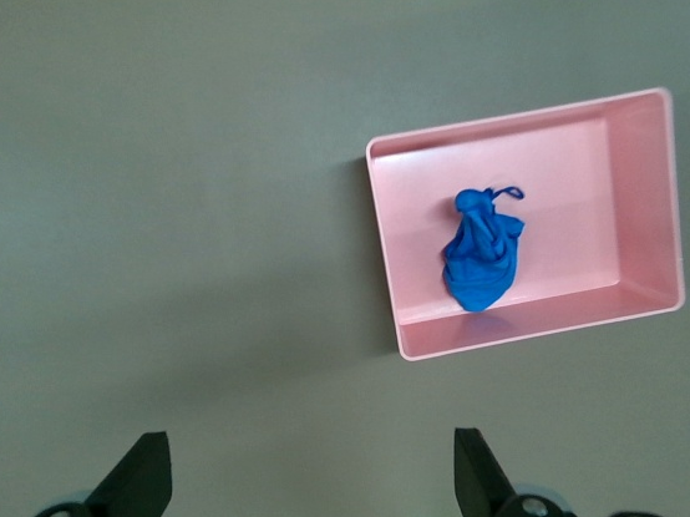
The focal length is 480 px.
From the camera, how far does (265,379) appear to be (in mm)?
614

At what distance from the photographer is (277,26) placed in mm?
553

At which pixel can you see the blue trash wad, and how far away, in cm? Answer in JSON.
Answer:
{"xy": [481, 257], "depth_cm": 57.2}

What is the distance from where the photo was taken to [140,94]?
1.830ft

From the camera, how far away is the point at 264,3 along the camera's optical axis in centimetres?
54.8

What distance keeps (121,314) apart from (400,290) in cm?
34.9

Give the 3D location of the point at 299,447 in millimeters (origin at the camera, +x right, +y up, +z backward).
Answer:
(-60, -249, -630)

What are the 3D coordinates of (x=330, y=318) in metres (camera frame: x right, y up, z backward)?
(-0.018, -0.075, -0.606)

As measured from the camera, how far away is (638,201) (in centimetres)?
56.5

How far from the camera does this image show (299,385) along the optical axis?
61.8cm

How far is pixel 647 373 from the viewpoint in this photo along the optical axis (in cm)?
63.5

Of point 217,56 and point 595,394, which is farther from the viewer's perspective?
point 595,394

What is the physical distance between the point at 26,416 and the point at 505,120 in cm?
67.9

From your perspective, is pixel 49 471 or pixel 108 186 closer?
pixel 108 186

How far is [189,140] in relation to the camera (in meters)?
0.568

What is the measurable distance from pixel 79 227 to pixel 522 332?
53.5 centimetres

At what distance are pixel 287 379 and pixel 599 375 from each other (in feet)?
1.350

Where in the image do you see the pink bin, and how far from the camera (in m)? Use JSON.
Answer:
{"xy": [524, 332], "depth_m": 0.538}
